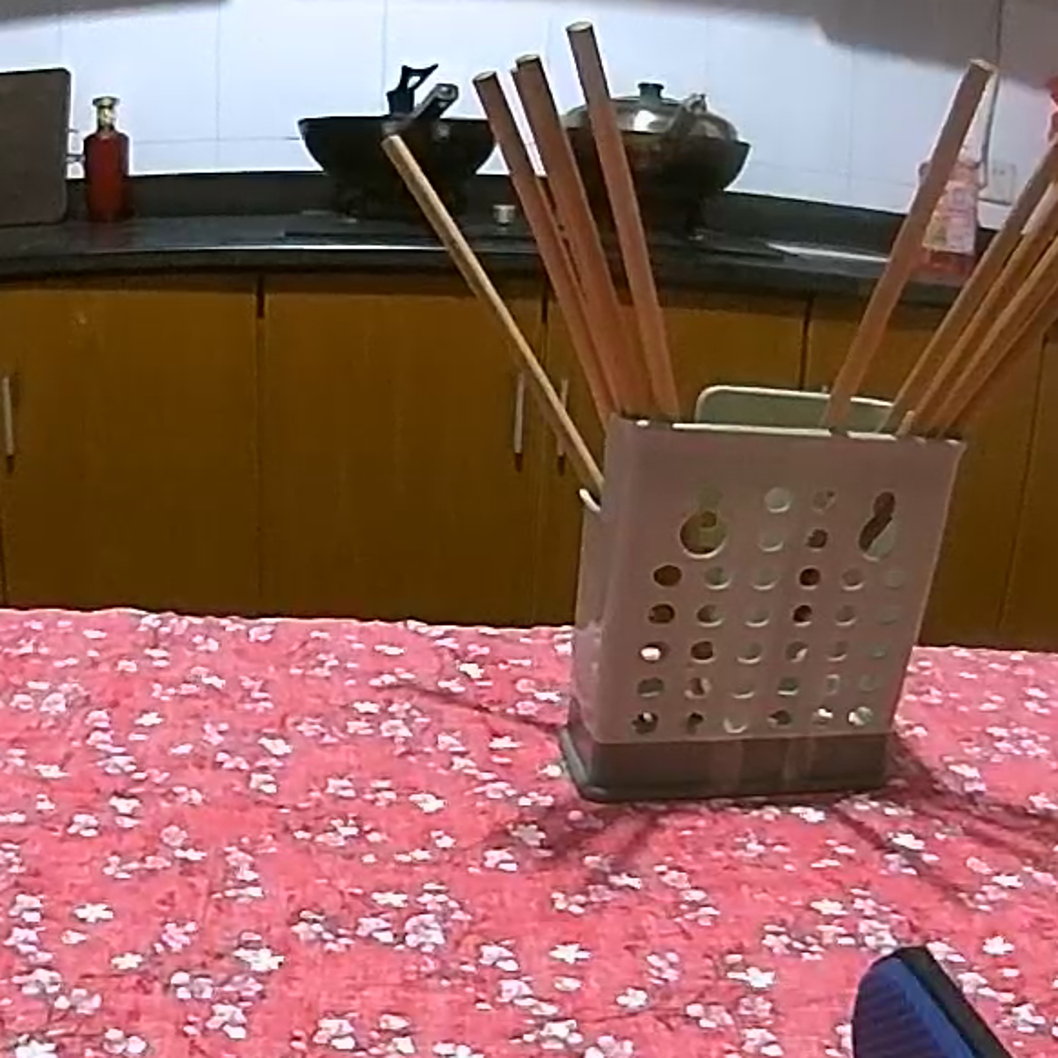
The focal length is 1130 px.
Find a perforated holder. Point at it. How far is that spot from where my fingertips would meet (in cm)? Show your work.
Where the fingertips would meet: pixel (387, 937), depth: about 13.1 cm
Perforated holder: pixel (760, 551), depth: about 37.3 cm
Forward = object depth - fingertip depth = 37.3 - 13.1 = 24.2 cm
Right of the fingertips: about 12.9 cm
Down from the fingertips: about -6.7 cm
Total distance = sqrt(forward^2 + right^2 + down^2) = sqrt(24.2^2 + 12.9^2 + (-6.7)^2) = 28.2 cm
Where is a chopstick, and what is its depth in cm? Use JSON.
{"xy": [973, 82], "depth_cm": 25.8}
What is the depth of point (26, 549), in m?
1.554
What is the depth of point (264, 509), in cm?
154.4
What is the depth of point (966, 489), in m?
1.560
